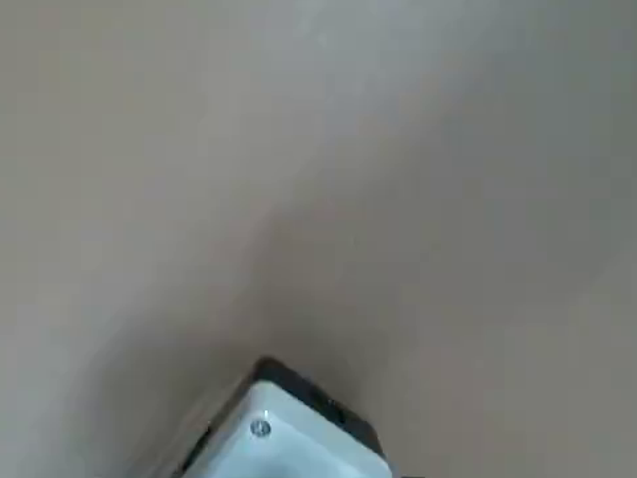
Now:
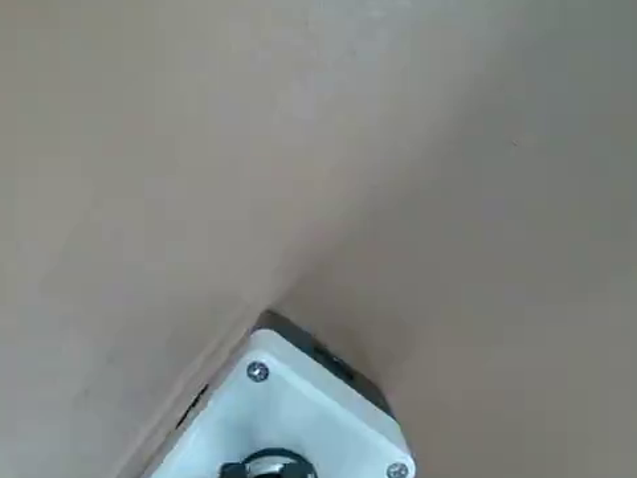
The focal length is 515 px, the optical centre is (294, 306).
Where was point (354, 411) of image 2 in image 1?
[348, 459]
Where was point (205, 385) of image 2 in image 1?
[206, 430]
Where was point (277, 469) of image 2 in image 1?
out of view
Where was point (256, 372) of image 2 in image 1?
[259, 429]
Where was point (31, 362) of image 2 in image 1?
[46, 408]
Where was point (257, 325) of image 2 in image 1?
[254, 375]
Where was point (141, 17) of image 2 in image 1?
[144, 91]
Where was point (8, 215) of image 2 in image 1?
[23, 273]
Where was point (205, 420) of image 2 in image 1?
[215, 472]
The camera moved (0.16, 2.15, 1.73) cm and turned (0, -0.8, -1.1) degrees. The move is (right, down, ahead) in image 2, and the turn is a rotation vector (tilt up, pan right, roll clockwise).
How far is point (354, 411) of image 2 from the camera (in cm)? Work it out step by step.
Match in image 1: (348, 459)
Lens distortion: small
Without the rotation = (348, 459) rotated by (0, 0.8, 1.1) degrees = (352, 460)
Parallax in y = 460 − 411 = 49 px
Pixels from centre = 460 − 306 = 154 px
Depth = (focal length × move down − pixels from centre × move ahead) / parallax = (515 × 2.15 − 154 × 1.73) / 49 = (1107.25 − 266.42) / 49 = 840.83 / 49 = 17.2 cm
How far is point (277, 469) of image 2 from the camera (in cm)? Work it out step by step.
Match in image 1: out of view, so can't triangulate
Depth by eye ≈ 15.6 cm
